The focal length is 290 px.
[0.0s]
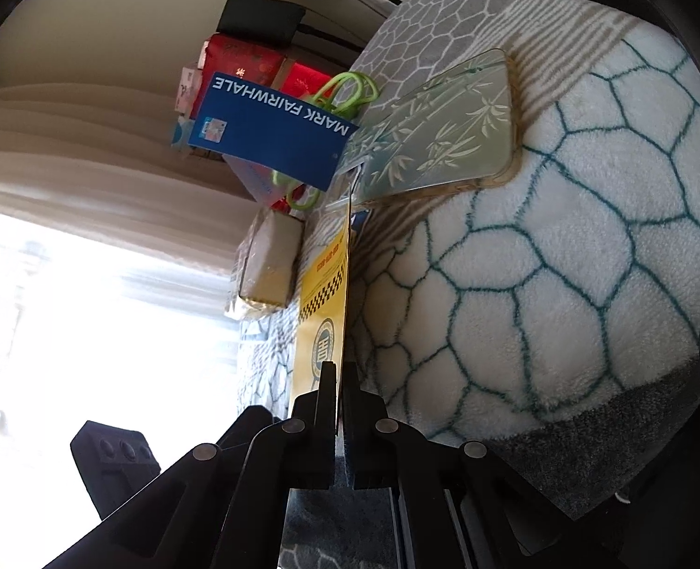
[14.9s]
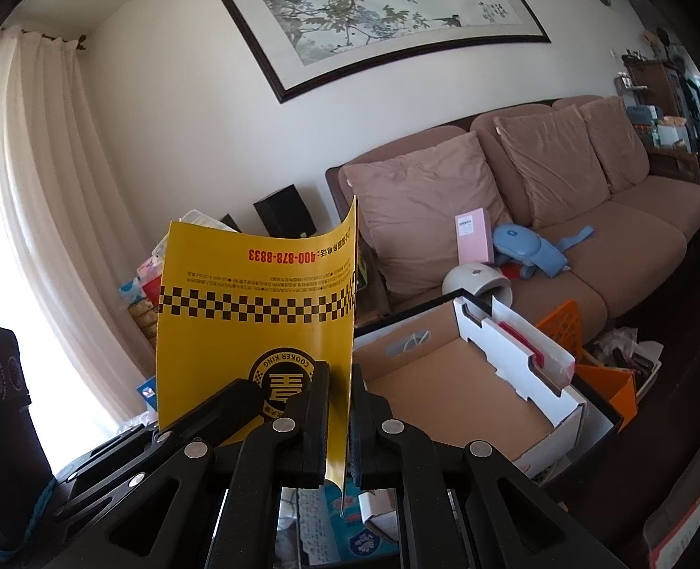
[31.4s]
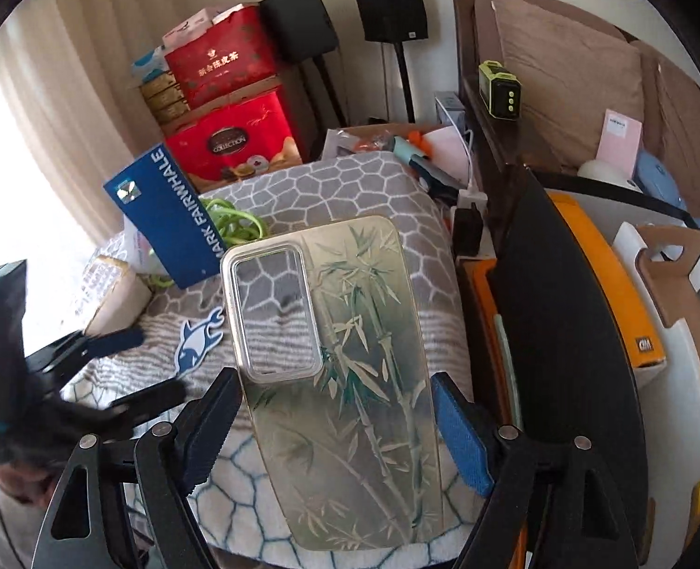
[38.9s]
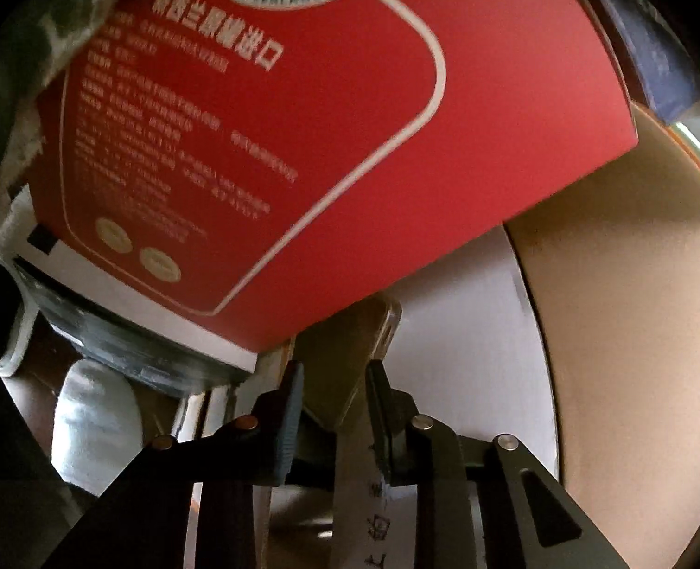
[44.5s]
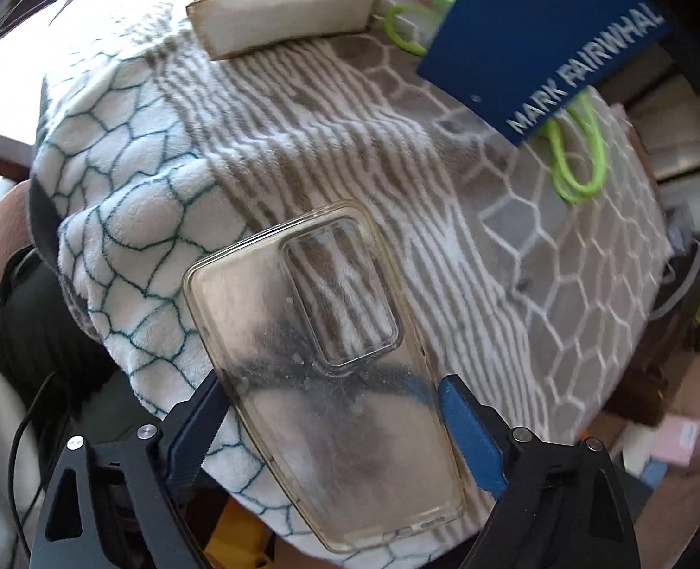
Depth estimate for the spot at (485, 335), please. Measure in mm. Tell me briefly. It's roughly 110 mm from the lens.
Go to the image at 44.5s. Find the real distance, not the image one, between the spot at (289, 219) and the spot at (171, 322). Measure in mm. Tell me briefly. Straight line: 61 mm.
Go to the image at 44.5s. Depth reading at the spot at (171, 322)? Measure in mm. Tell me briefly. Estimated at 95 mm.
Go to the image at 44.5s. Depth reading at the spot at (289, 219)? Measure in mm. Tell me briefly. It's 97 mm away.
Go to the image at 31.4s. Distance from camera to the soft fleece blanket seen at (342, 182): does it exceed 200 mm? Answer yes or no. Yes.
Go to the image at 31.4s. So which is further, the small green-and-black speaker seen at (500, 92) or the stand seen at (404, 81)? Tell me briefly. That's the stand.
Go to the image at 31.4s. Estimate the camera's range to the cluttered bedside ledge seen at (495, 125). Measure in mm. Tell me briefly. It's 393 mm away.
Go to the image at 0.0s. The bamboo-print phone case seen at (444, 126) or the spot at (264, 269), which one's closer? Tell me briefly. That would be the bamboo-print phone case seen at (444, 126).
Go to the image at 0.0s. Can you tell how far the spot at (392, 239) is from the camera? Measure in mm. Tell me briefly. Close to 147 mm.
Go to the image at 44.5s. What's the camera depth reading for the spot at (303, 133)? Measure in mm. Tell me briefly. Its depth is about 99 mm.
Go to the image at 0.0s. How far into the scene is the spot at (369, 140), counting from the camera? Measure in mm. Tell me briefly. 193 mm from the camera.
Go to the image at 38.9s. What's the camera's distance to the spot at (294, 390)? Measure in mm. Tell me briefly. Close to 101 mm.
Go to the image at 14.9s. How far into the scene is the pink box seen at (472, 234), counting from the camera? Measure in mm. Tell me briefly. The pink box seen at (472, 234) sits about 840 mm away.
